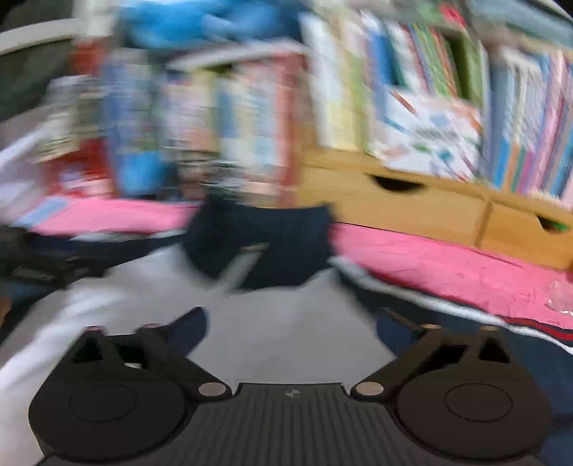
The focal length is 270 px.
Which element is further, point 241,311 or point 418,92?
point 418,92

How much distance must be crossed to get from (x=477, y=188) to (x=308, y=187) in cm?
21.2

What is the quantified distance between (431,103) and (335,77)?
0.474ft

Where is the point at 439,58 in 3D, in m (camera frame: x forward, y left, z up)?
(0.247, -0.193, 0.247)

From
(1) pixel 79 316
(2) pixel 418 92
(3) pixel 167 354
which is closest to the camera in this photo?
(3) pixel 167 354

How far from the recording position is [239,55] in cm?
30.9

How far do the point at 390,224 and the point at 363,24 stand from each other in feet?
0.91

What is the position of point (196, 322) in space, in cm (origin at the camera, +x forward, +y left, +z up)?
(11.3, 4.3, -3.3)

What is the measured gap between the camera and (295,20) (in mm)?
263

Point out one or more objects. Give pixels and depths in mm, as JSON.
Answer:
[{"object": "light wooden drawer box", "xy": [412, 208], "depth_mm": 297}]

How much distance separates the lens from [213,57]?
1.032 ft

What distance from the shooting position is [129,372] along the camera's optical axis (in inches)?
2.19

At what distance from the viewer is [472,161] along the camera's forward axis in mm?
245

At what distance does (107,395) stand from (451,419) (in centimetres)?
7.6

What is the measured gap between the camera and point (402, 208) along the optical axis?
0.988ft

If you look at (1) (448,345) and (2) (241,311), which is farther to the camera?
(2) (241,311)

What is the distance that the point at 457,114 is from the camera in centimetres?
22.7

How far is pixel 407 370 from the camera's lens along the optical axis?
0.06 meters
